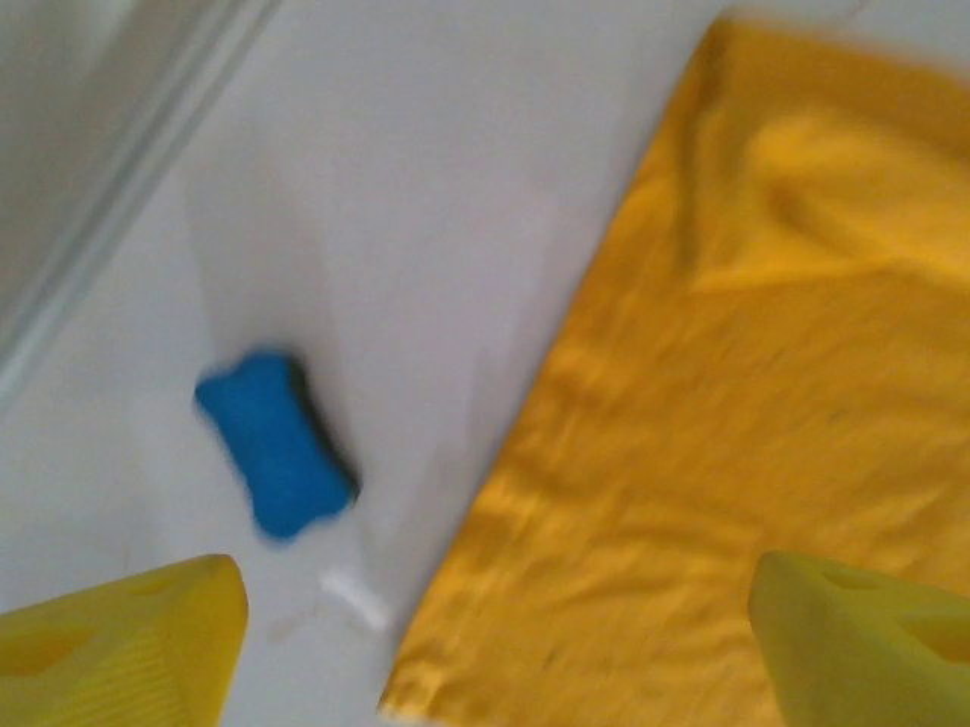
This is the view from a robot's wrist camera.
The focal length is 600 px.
To get my fingers lined up with the cloth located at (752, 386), which way and how far do I move sideways? Reply in plain English.
Seen from the wrist camera, the cloth is offset from the fingertips by 96 mm right.
Forward gap along the gripper's axis between gripper tips and the cloth? Reply in plain English.
Along the gripper's pointing direction, the cloth lies ahead of the fingertips by 125 mm.
